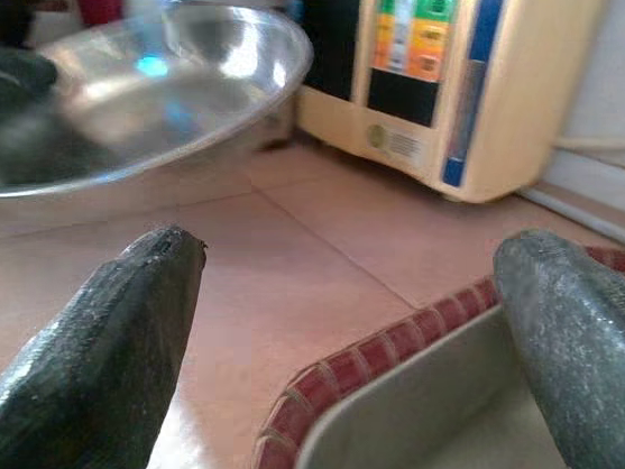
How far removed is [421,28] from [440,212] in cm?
14.1

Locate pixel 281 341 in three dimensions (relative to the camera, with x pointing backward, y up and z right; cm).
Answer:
(-22.5, -5.4, -1.6)

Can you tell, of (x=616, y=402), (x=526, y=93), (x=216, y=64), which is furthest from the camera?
(x=526, y=93)

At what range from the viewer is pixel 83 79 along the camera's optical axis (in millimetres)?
264

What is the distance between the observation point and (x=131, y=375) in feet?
0.211

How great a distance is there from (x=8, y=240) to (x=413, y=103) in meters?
0.296

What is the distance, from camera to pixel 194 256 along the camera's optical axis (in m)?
0.092

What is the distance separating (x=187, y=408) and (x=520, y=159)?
294 millimetres

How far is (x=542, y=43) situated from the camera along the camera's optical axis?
11.66 inches

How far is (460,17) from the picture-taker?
0.297 m

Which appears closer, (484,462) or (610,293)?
(610,293)

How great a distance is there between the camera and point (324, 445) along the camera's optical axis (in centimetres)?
21.0

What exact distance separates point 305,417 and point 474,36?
258 millimetres

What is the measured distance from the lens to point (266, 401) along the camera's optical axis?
196 mm

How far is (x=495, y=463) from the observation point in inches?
12.68

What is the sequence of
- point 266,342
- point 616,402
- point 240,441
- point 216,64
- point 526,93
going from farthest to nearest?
1. point 526,93
2. point 216,64
3. point 266,342
4. point 240,441
5. point 616,402

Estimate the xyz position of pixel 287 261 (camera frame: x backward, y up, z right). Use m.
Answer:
(-0.289, -0.018, -0.016)

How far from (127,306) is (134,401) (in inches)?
0.53

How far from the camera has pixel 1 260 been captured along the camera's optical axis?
0.269 metres

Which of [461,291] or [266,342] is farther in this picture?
[461,291]

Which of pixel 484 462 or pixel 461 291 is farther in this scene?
pixel 484 462

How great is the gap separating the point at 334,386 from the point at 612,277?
0.531 ft

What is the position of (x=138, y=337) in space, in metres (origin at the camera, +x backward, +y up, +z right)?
(-0.066, -0.015, -0.026)
